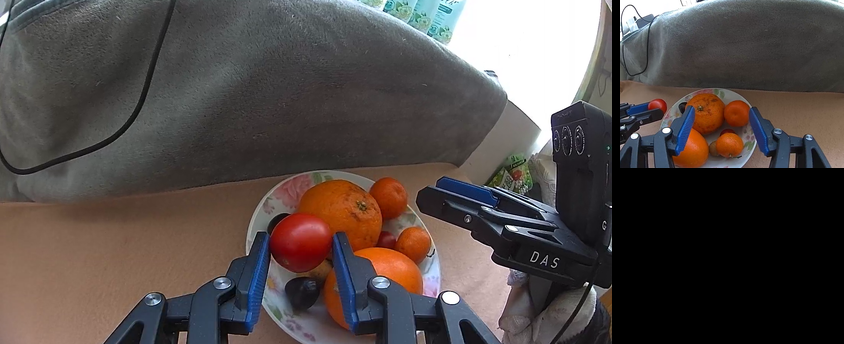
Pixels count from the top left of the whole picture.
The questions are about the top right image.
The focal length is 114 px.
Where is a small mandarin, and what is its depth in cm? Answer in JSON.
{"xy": [736, 113], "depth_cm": 15.9}
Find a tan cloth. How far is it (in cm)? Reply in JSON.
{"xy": [803, 120], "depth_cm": 15.4}
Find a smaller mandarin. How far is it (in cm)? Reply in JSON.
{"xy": [729, 145], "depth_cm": 12.7}
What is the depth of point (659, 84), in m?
0.29
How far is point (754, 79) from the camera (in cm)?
20.3
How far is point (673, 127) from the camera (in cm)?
7.8
